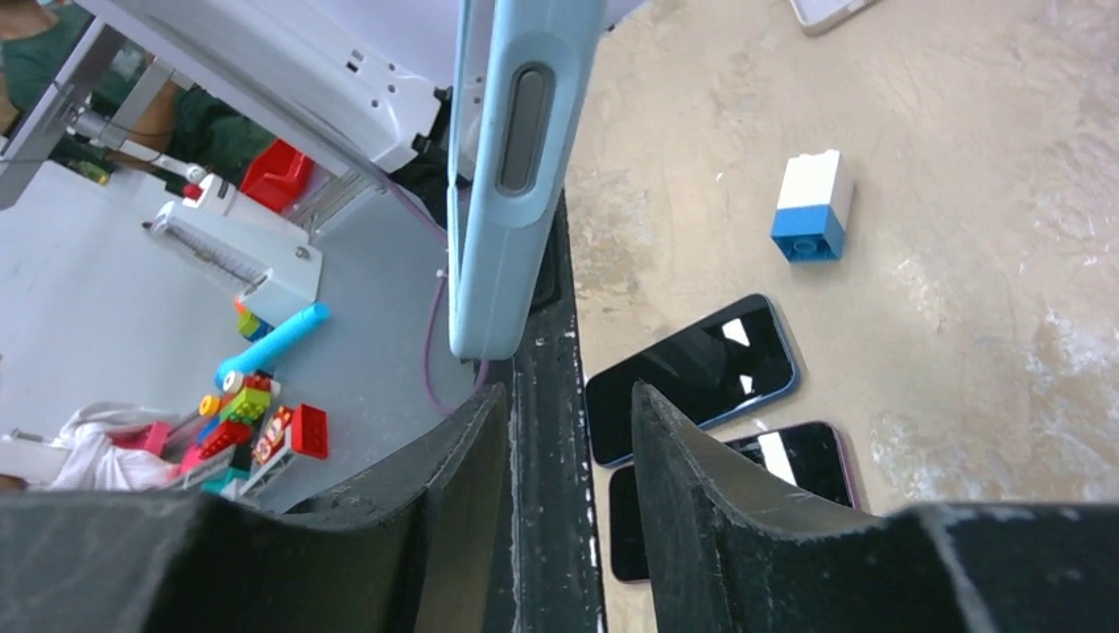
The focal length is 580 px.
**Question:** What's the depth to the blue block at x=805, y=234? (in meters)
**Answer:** 0.330 meters

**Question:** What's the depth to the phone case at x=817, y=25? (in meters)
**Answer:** 0.431 meters

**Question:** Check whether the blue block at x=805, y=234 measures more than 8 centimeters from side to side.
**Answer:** No

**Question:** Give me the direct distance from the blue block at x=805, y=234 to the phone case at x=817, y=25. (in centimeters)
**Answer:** 20.9 centimeters

